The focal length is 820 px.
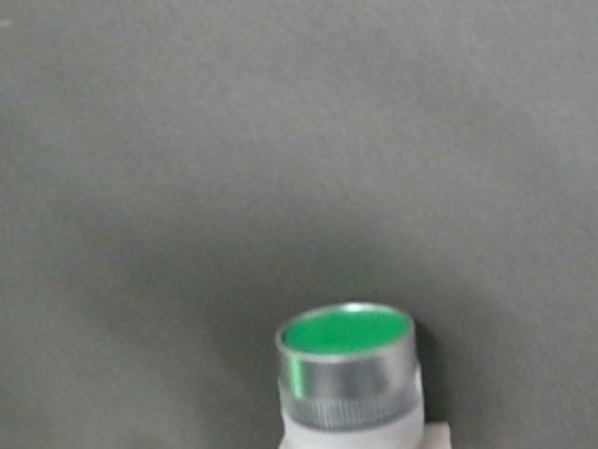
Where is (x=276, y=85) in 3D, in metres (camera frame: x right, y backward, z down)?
(-0.004, -0.167, -0.028)

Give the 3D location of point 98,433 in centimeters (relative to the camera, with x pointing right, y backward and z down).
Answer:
(-4.5, -19.3, 4.7)

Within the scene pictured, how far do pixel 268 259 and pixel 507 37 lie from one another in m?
0.067

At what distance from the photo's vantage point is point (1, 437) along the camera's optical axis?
0.648 feet

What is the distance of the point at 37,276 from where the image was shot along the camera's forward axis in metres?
0.186

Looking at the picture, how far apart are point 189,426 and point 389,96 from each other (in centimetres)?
8.7

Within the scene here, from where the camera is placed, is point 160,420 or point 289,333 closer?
point 289,333

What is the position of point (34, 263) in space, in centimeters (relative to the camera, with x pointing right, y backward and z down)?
(-5.7, -18.6, 0.8)

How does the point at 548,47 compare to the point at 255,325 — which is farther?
the point at 255,325

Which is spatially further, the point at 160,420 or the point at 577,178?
the point at 160,420

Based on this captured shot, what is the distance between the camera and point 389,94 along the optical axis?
0.537ft

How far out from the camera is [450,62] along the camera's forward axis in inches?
6.30

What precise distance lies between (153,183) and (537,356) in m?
0.089

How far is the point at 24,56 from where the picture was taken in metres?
0.175

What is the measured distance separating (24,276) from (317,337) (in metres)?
0.069

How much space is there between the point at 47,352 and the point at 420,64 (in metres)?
0.104

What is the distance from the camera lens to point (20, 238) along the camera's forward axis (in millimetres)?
185

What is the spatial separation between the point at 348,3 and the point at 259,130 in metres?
0.031

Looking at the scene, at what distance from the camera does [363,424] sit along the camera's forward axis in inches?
6.02

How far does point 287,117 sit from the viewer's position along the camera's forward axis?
0.552 ft

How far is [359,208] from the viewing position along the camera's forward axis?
0.559 ft
